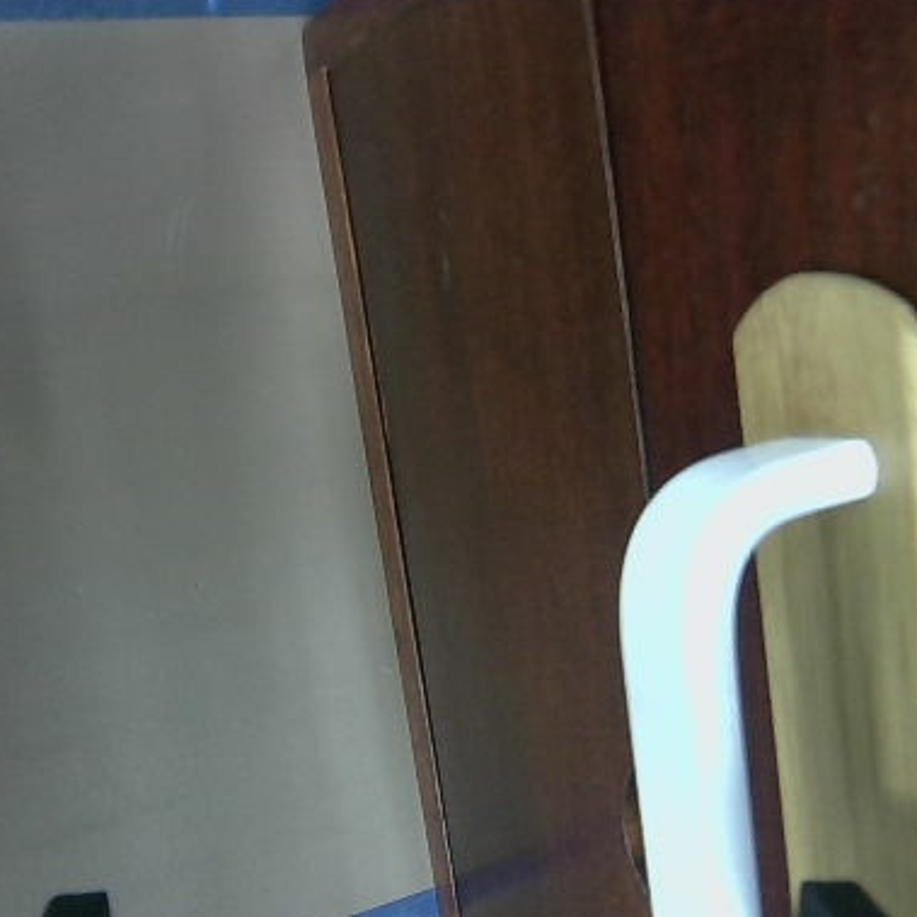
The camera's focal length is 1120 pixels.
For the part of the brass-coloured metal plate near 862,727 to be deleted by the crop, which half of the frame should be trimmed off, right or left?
right

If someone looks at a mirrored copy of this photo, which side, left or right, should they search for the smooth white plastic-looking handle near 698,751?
left

